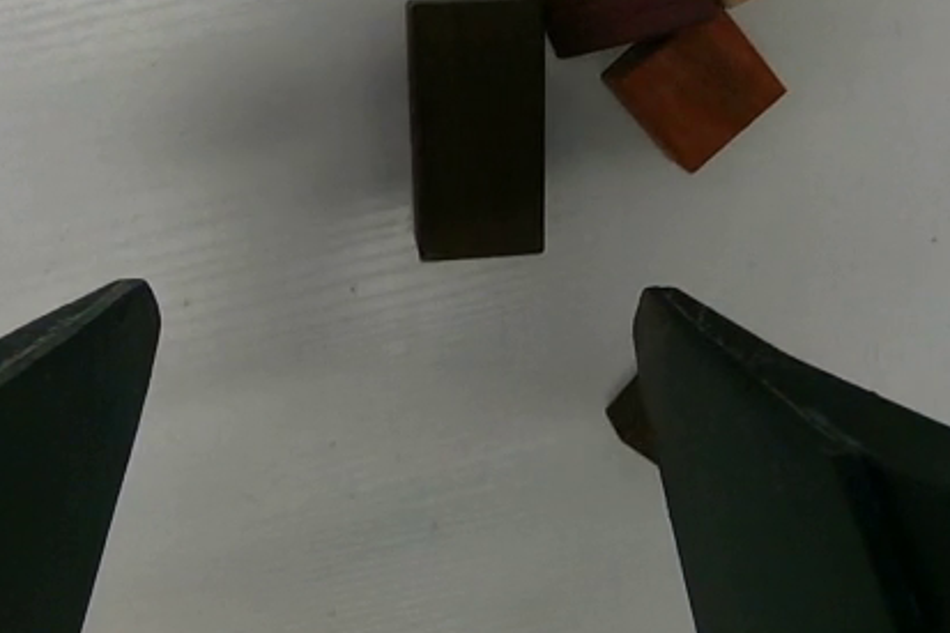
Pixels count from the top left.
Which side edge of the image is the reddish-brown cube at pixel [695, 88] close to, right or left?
Right
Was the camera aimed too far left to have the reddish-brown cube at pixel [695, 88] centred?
Yes
